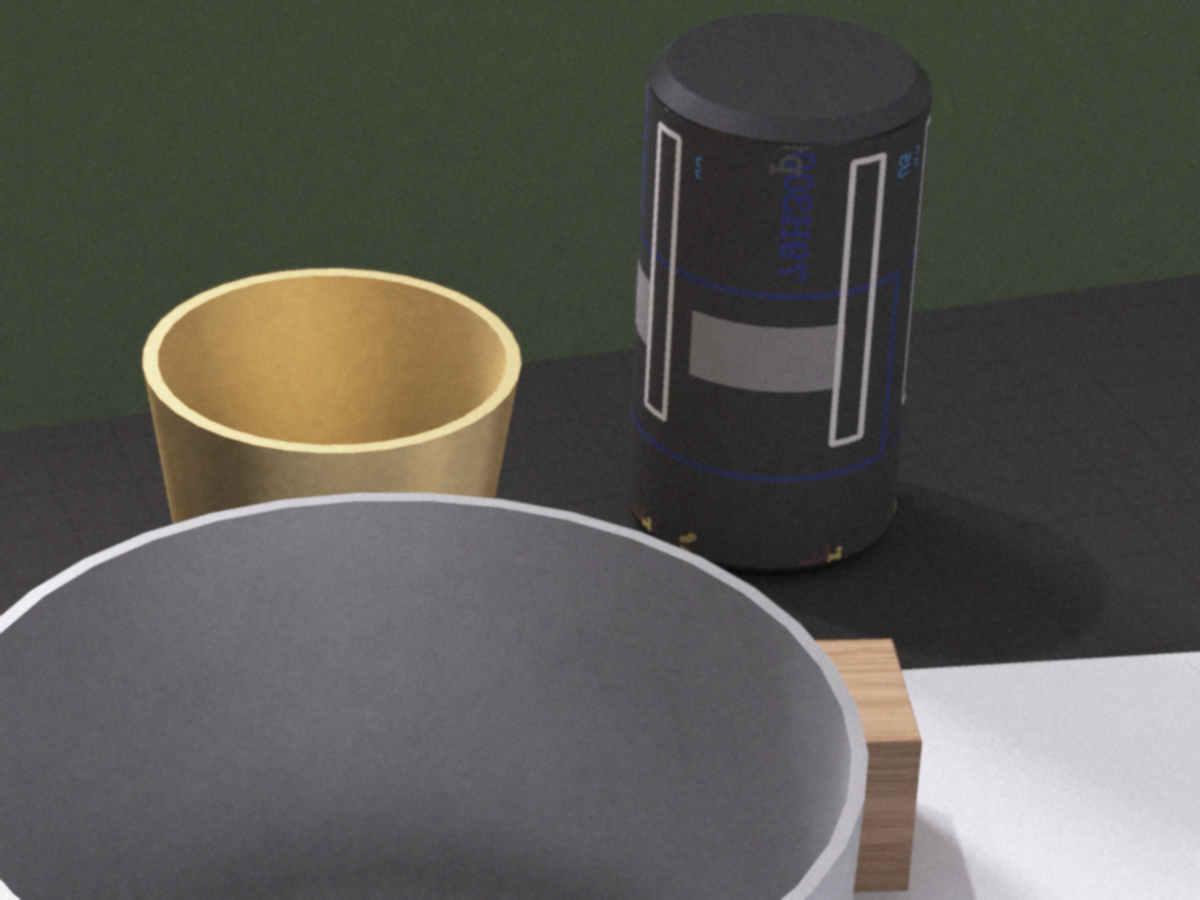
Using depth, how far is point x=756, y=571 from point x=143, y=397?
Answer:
approx. 39.5 cm
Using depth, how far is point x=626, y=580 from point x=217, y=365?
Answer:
approx. 14.1 cm
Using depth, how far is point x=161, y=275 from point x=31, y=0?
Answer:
approx. 10.8 cm
